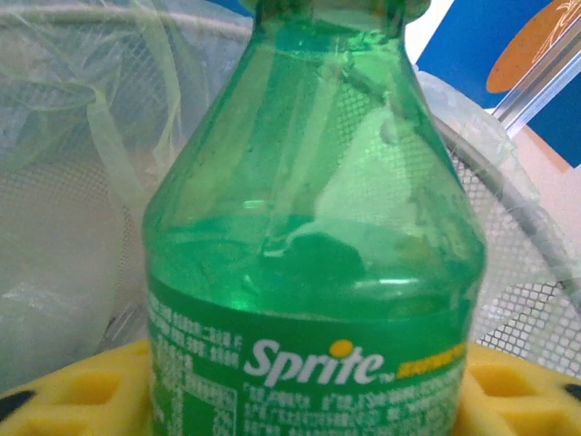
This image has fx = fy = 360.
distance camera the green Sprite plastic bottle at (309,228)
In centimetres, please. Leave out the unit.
5.4

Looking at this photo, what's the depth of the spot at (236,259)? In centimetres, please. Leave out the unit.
5.3

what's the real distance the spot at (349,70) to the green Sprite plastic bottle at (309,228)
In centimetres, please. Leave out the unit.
3.0

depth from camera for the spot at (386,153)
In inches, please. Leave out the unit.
2.4

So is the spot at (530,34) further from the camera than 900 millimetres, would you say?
nope

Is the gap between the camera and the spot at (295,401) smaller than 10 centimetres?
yep

